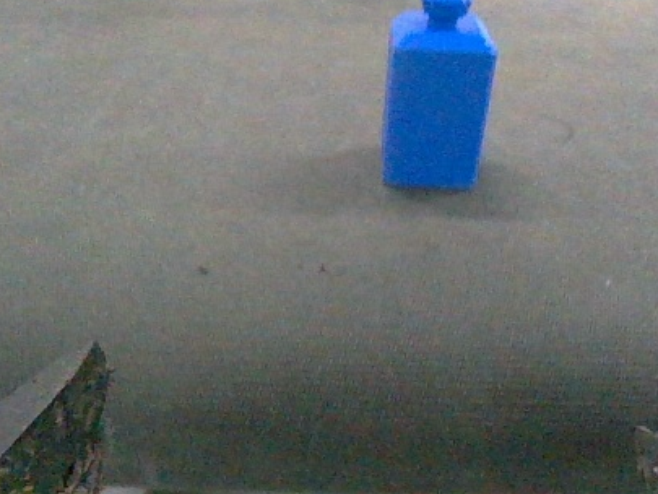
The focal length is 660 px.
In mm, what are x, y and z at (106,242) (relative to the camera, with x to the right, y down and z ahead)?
(-94, -2, 279)

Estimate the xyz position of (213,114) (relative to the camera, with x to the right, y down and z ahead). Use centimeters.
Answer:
(-7.0, -8.0, 39.7)

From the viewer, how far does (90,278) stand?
260 mm

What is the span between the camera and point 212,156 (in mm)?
349

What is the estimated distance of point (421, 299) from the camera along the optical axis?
257mm

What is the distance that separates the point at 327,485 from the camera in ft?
0.747

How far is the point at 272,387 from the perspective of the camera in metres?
0.235

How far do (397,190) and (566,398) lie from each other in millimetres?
129

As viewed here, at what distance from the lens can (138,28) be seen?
560 millimetres

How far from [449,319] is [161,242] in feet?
0.406

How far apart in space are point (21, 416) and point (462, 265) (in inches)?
8.38

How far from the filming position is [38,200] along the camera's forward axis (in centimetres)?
30.5

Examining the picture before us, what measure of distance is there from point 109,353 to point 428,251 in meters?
0.133

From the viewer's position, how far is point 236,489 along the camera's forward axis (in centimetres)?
23.6

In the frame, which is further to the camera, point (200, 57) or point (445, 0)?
point (200, 57)

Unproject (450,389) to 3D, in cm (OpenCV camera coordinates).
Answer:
(4.4, 5.1, 23.8)

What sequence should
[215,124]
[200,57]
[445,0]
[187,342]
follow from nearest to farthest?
[187,342] < [445,0] < [215,124] < [200,57]

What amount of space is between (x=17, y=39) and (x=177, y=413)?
0.416 metres

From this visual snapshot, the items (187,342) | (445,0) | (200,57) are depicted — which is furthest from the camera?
(200,57)

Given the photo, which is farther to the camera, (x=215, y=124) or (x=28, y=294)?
(x=215, y=124)

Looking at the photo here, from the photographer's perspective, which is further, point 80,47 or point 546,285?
point 80,47

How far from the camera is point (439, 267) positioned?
0.271 metres

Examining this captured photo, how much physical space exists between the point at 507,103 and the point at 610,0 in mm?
405
